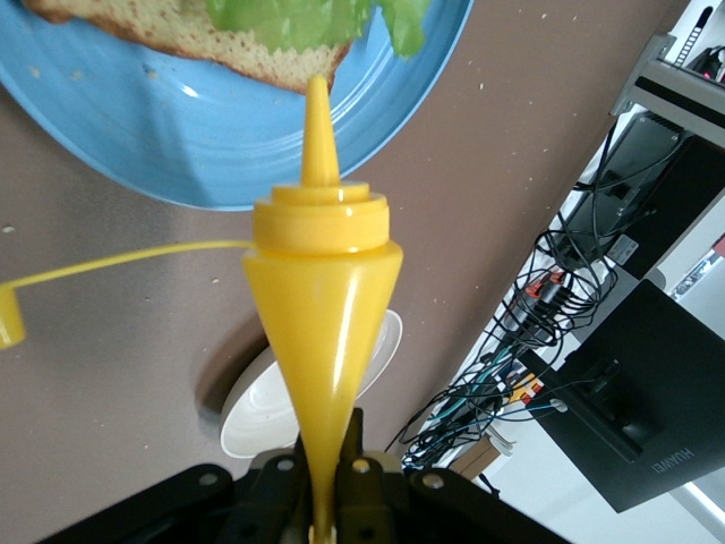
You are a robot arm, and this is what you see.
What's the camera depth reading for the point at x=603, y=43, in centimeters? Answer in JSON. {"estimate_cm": 38.0}
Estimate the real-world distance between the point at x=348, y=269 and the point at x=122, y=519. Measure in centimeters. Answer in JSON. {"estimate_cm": 7.5}
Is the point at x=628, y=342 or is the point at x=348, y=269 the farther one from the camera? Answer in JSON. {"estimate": "point at x=628, y=342"}
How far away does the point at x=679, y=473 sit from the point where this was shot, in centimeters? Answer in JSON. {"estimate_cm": 74.6}
